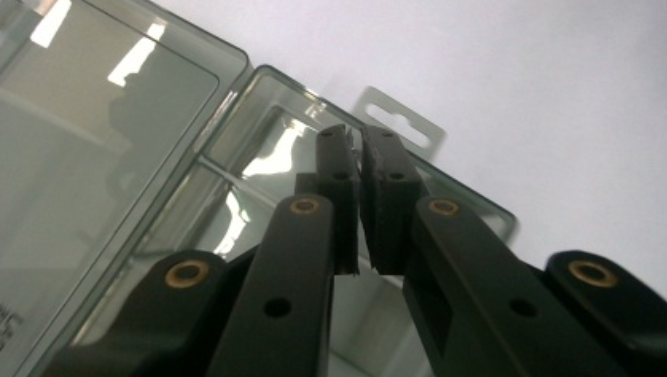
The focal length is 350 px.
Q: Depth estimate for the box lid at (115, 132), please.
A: 7.2 inches
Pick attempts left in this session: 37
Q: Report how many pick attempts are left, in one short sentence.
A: There are 37 pick attempts left.
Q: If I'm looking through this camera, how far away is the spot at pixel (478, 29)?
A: 7.8 inches
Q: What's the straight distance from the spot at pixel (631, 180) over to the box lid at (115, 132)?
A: 11.2 inches
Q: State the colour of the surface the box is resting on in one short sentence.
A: The surface is white.
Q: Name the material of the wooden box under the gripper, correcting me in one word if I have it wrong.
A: Plastic
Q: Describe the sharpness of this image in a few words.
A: Slightly soft and grainy
